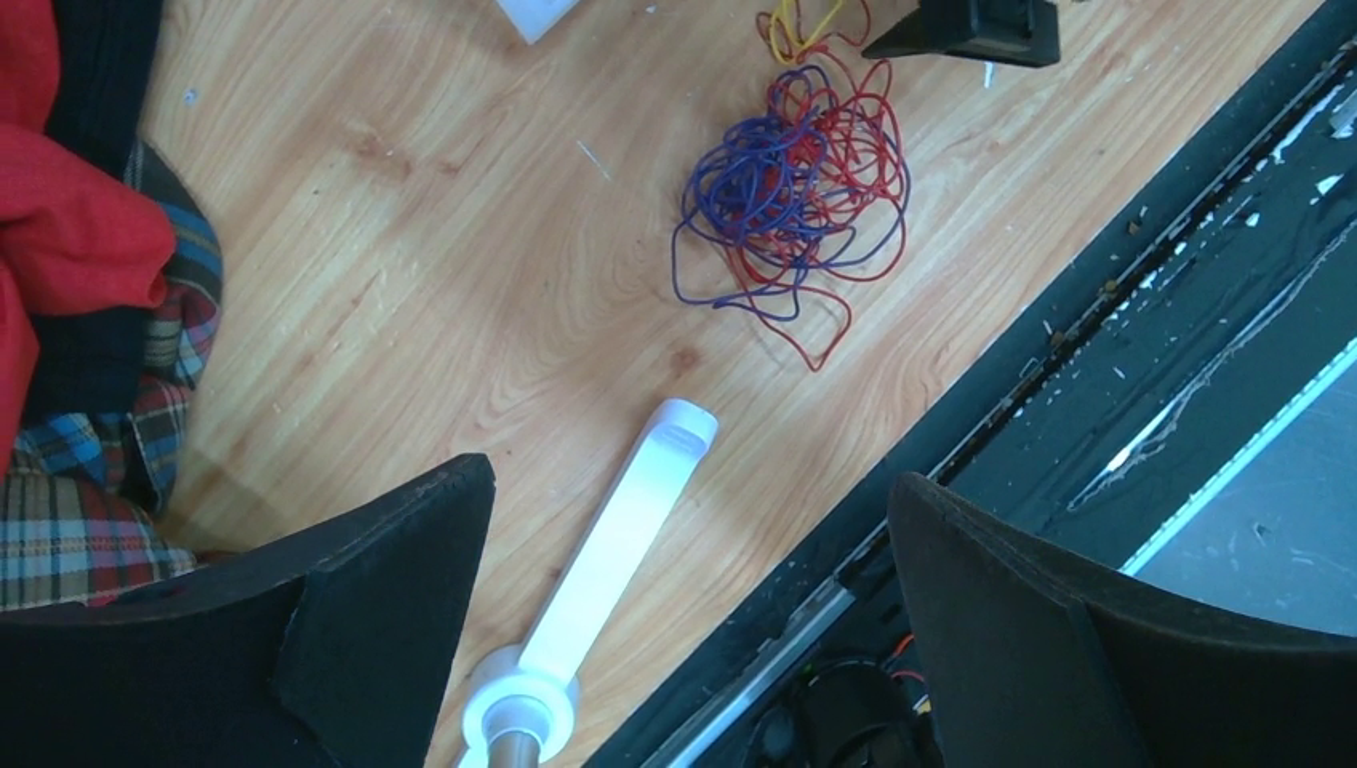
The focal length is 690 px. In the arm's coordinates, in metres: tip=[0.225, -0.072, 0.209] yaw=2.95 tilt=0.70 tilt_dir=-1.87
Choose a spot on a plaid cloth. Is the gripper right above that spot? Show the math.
Plaid cloth: pixel (87, 487)
Spot straight below the gripper: (657, 357)
Error right in the image ≈ -0.226 m
Error up in the image ≈ -0.044 m
Image right, in the arm's axes = (cos(yaw), sin(yaw)) = (cos(2.95), sin(2.95)) = (-0.982, 0.190)
Image up, in the arm's axes = (-sin(yaw), cos(yaw)) = (-0.190, -0.982)
Move = error right × image right + error up × image up = -0.226 × (-0.982, 0.190) + (-0.044) × (-0.190, -0.982) = (0.230, 0.000) m
New position = tip + move = (0.225, -0.072) + (0.230, 0.000) = (0.455, -0.072) m
Distance to move = √(0.230² + 0.000²) = 0.230 m
Lined up (within 0.02 m)? 0.230 ≥ 0.02, so no
